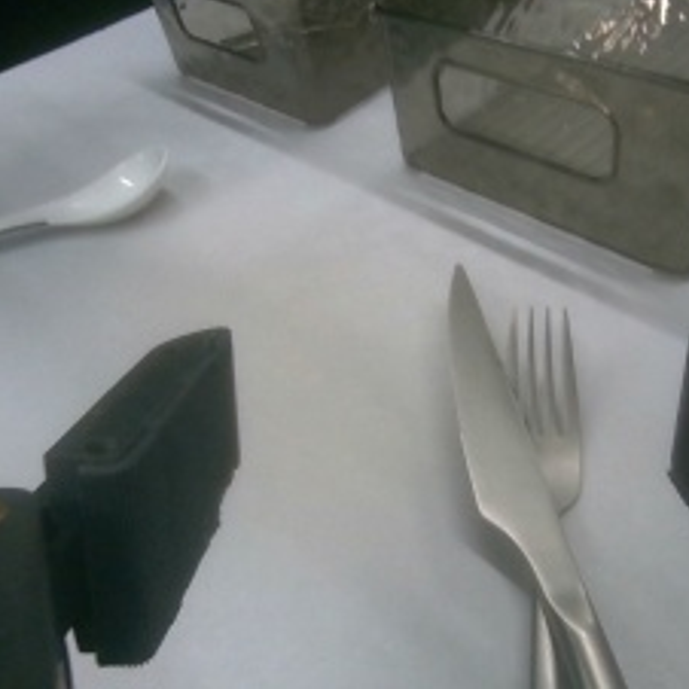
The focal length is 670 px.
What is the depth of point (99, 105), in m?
0.423
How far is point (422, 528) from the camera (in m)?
0.192
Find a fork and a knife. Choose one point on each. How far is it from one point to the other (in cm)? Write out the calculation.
Fork: at (541, 379), depth: about 22.2 cm
Knife: at (510, 489), depth: about 18.1 cm
Offset in the image plane: about 3.2 cm
Depth offset = 22.2 - 18.1 = 4.1 cm
Straight-line distance = sqrt(offset in the image plane^2 + depth offset^2) = sqrt(3.2^2 + 4.1^2) = 5.2 cm
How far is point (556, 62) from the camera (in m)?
0.222
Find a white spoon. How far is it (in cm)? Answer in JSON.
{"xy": [120, 193], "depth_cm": 33.1}
